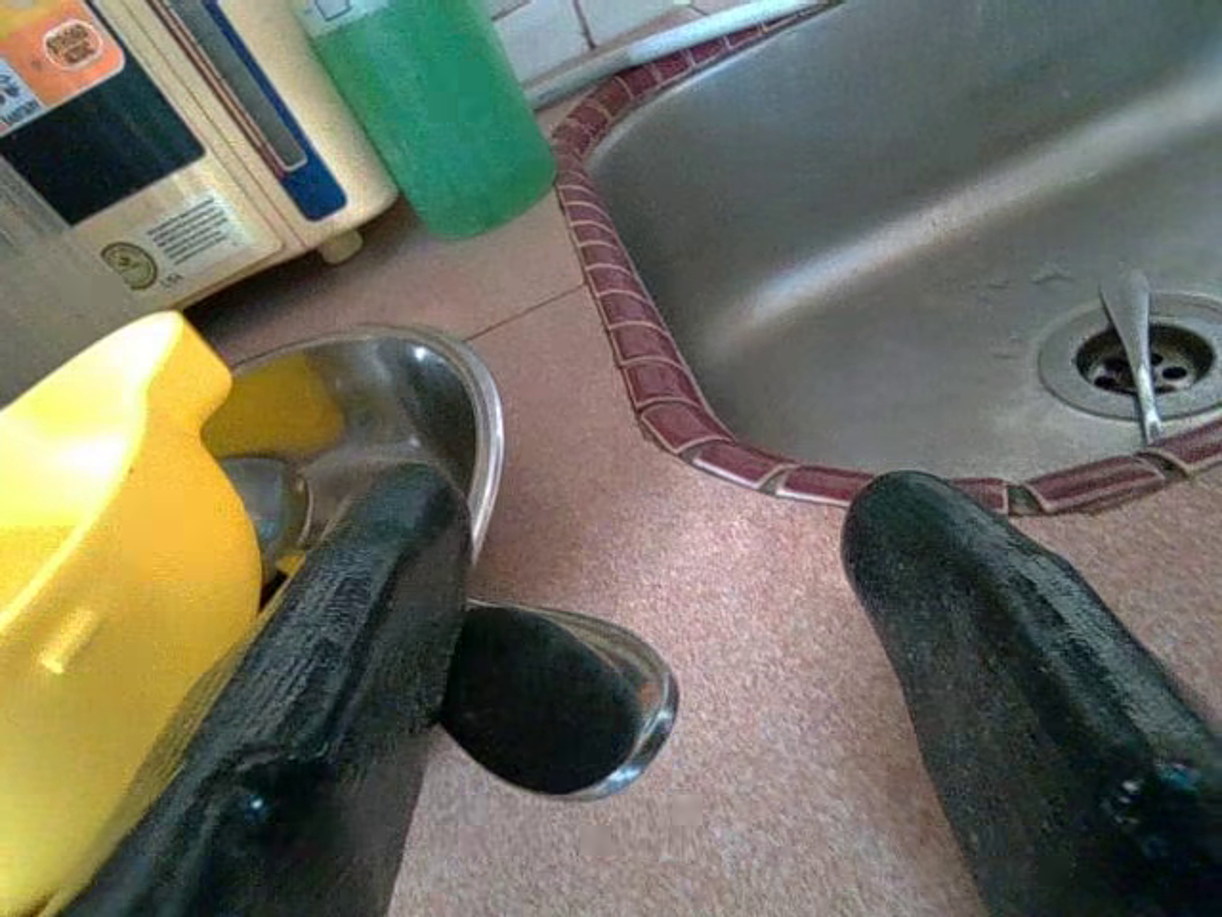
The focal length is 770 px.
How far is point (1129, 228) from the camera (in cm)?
39.0
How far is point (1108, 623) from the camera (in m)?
0.065
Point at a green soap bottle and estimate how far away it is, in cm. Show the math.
Position in the image: (422, 71)
Endpoints: (365, 129), (504, 54)
Size in the image = sqrt((504 - 365)^2 + (129 - 54)^2) = 158 px
Actual size ≈ 5.8 cm
Depth = focal length * actual size / size in the image = 770 * 5.8 / 158 = 28.3 cm
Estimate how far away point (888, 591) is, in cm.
9.3
